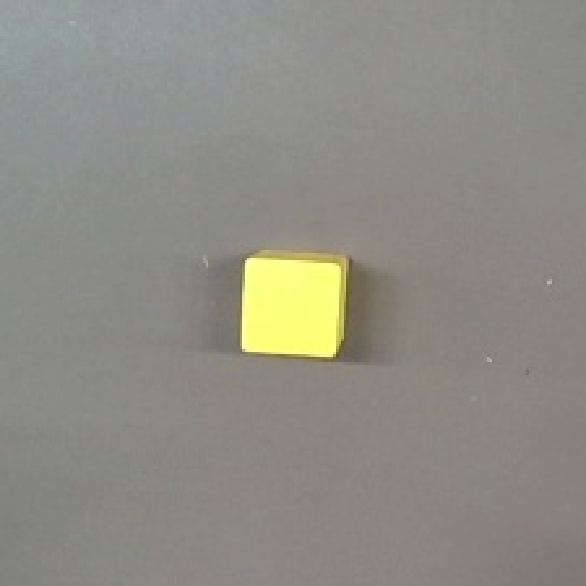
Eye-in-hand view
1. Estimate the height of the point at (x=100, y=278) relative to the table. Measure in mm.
0mm
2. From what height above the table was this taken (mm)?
564mm
